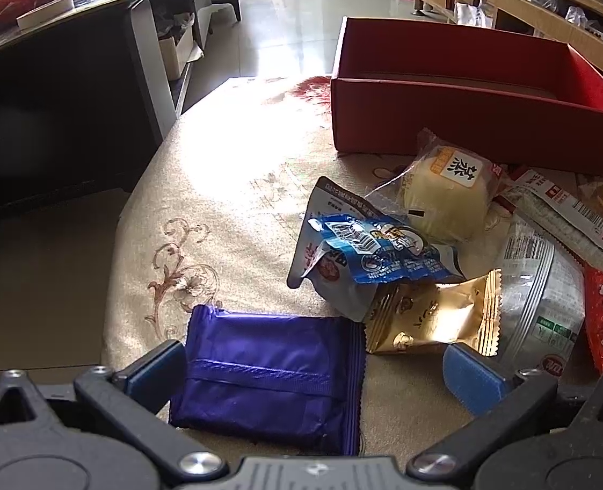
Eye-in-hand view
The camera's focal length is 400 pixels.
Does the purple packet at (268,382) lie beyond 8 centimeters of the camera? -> Yep
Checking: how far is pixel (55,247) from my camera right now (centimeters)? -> 64.3 centimeters
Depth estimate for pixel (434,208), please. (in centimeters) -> 23.8 centimeters
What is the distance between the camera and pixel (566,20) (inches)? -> 23.9 inches
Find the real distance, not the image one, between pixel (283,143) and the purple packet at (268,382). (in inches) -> 8.8 inches
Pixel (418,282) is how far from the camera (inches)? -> 8.6 inches
